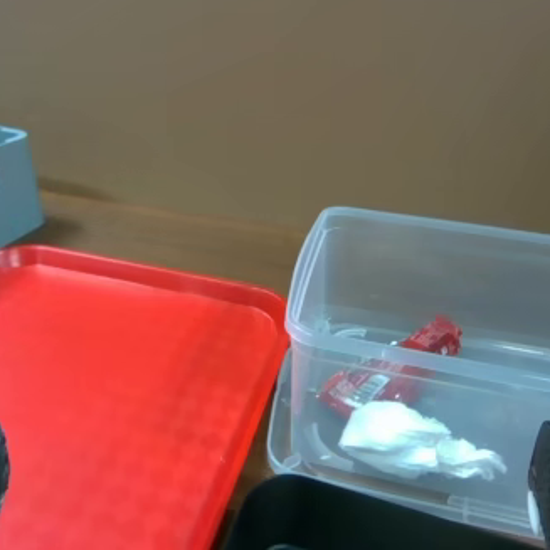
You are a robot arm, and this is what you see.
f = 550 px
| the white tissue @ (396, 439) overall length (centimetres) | 6.9 |
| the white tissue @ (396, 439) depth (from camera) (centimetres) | 29.6 |
